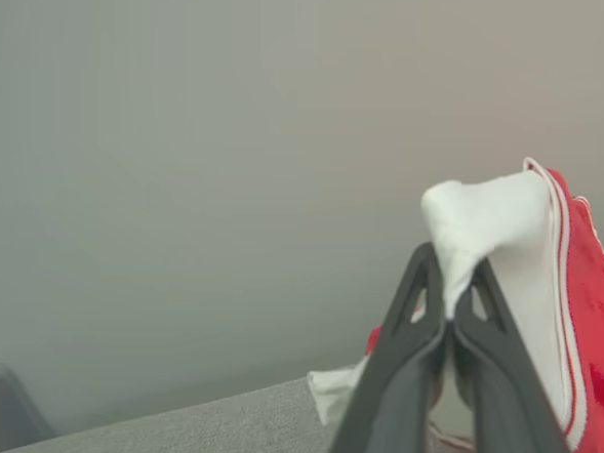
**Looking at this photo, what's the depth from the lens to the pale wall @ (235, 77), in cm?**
around 42.6 cm

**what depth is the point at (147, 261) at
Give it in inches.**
around 20.3 in

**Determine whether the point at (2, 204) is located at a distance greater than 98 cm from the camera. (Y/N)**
N

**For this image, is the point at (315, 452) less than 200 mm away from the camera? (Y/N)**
N

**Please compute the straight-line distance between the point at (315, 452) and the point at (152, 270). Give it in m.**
around 0.301 m

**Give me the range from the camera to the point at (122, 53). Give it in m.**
around 0.414 m

